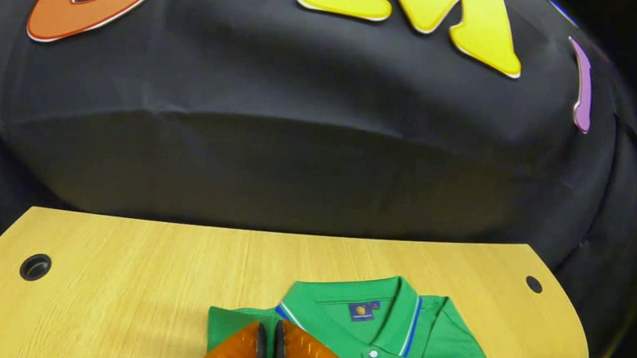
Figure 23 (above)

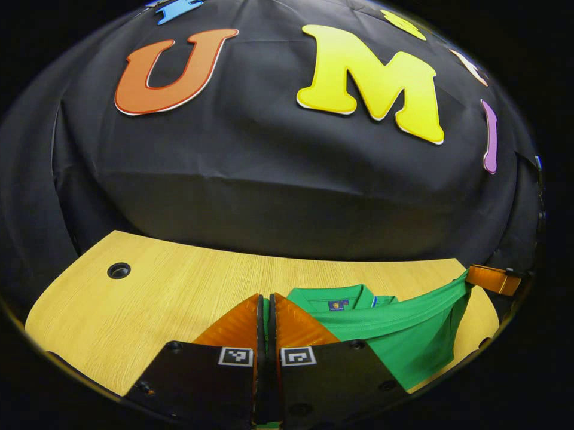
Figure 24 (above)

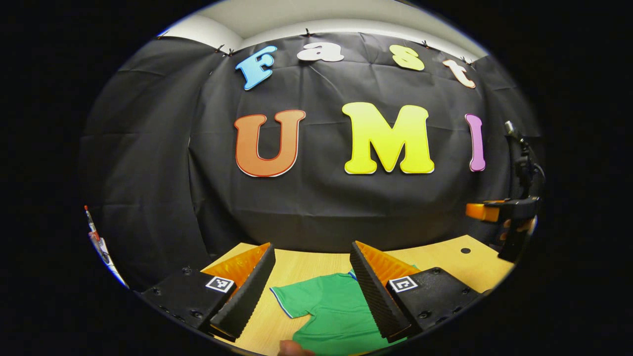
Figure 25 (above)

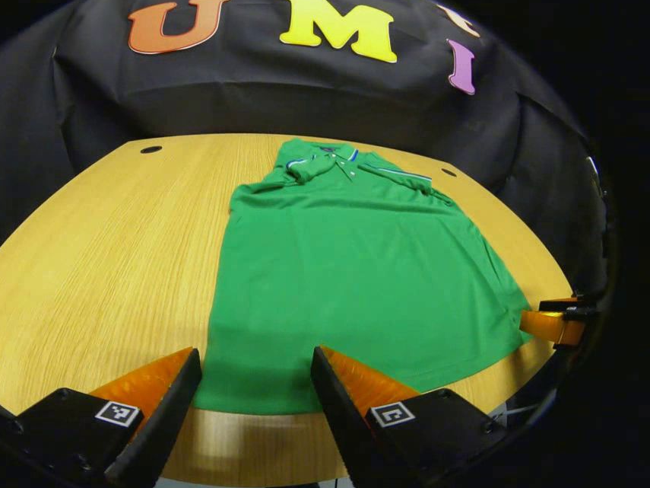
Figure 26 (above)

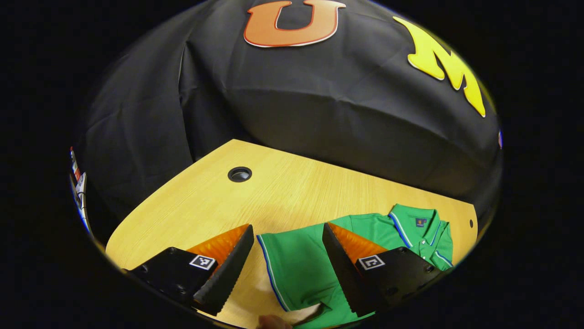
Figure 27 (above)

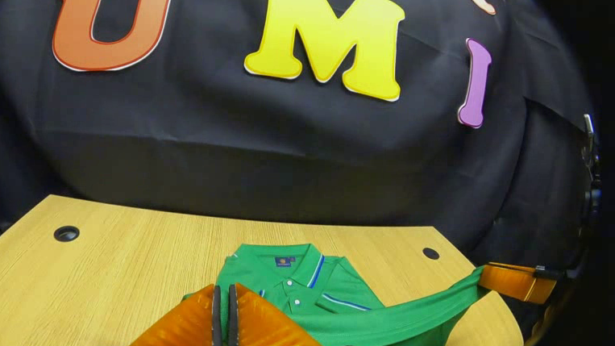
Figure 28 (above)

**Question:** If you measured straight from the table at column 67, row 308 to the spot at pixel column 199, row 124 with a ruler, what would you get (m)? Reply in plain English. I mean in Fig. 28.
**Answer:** 0.407 m

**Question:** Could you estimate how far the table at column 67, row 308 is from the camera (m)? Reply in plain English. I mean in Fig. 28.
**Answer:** Roughly 0.169 m.

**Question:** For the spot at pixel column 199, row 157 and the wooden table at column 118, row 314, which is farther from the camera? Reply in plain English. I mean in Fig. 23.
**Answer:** the spot at pixel column 199, row 157

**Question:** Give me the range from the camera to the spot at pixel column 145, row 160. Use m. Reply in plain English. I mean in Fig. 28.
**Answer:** Close to 0.424 m.

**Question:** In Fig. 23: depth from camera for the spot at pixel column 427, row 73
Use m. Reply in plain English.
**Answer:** The camera is 0.268 m from the spot at pixel column 427, row 73.

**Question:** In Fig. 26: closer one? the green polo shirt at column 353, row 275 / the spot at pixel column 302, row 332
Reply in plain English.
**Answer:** The spot at pixel column 302, row 332, it seems.

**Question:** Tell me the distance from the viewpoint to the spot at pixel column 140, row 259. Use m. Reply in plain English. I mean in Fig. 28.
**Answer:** I'd say 0.316 m.

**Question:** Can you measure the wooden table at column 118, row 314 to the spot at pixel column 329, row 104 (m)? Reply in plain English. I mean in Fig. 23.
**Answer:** Roughly 0.322 m in a straight line.

